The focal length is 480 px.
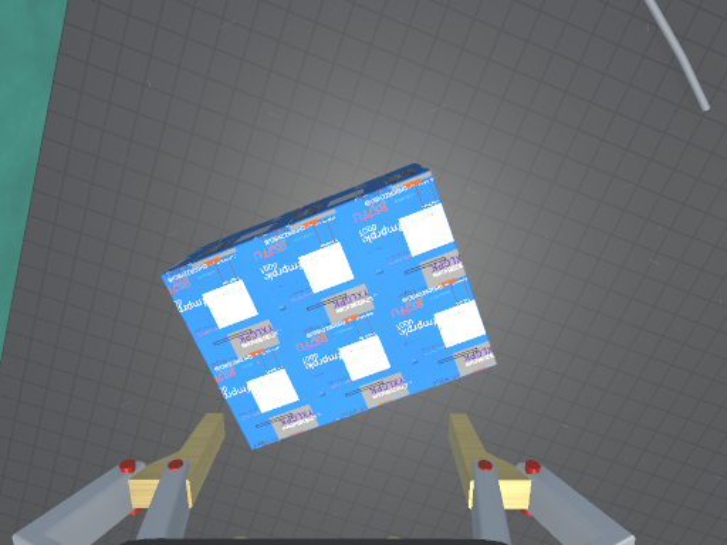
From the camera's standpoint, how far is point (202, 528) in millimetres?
428

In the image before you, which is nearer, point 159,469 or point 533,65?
point 159,469

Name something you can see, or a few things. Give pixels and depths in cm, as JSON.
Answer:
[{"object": "box", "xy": [332, 307], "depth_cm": 28.6}]

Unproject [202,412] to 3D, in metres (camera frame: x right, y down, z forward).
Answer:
(-0.134, 0.116, 0.396)

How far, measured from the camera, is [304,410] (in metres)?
0.305

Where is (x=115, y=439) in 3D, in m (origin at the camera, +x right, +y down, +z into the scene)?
(-0.209, 0.141, 0.402)

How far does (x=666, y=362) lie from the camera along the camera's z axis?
38.7 centimetres

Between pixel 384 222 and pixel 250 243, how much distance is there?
0.078m

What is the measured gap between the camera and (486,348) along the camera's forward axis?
0.294 meters

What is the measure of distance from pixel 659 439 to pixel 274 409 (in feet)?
1.081

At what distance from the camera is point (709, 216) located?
0.355m

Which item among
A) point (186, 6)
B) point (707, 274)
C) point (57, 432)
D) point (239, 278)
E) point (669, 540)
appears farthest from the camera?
point (669, 540)

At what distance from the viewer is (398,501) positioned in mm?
421

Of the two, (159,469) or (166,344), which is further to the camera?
(166,344)

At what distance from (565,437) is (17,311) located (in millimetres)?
455

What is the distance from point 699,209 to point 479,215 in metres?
0.163

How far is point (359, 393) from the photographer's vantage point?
302 millimetres

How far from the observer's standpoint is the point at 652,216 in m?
0.354
